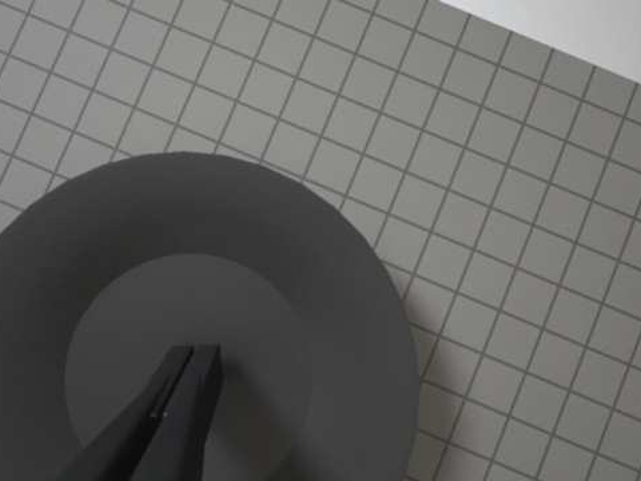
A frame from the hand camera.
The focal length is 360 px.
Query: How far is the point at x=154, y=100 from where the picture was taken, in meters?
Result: Relative to the camera, the point at x=154, y=100 sits at a depth of 0.141 m.
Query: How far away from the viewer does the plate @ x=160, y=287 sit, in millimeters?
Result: The plate @ x=160, y=287 lies at roughly 135 mm from the camera.
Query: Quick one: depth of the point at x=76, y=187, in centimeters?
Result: In this image, the depth of the point at x=76, y=187 is roughly 12.2 cm.
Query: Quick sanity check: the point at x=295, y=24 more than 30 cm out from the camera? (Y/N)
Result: N
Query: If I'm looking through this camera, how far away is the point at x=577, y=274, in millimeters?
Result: The range from the camera to the point at x=577, y=274 is 154 mm.
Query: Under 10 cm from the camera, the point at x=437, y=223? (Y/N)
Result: N
